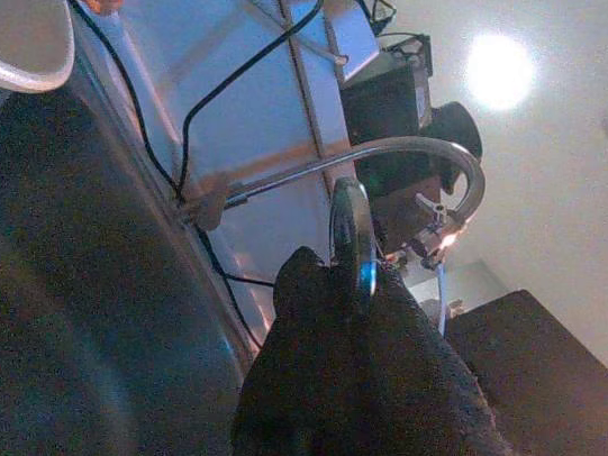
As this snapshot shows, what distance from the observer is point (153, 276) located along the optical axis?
0.521 metres

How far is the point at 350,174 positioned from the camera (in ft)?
1.964

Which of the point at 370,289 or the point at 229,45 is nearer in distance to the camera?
the point at 370,289

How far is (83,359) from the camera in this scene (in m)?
0.524

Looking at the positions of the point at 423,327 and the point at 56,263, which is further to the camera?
the point at 56,263

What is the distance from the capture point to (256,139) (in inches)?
21.69

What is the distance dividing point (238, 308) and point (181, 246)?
0.196m

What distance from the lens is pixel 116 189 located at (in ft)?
1.482

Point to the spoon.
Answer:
(351,229)

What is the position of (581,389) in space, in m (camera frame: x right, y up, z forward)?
(0.353, -0.205, 0.571)

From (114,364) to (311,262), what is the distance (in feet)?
1.762

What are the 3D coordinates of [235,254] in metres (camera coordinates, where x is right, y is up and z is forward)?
(-0.100, -0.039, 0.661)

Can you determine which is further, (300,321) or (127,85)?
(127,85)

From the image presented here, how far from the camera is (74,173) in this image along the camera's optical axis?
42.2 cm

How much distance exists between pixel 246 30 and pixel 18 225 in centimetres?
29.4

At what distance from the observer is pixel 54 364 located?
1.576ft

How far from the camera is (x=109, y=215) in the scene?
1.517 feet

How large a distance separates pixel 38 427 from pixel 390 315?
19.24 inches
